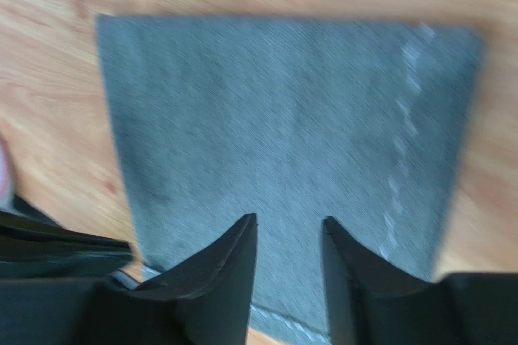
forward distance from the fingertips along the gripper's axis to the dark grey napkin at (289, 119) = 0.080 metres
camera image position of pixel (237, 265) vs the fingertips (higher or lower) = lower
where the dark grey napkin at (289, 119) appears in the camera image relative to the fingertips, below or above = above
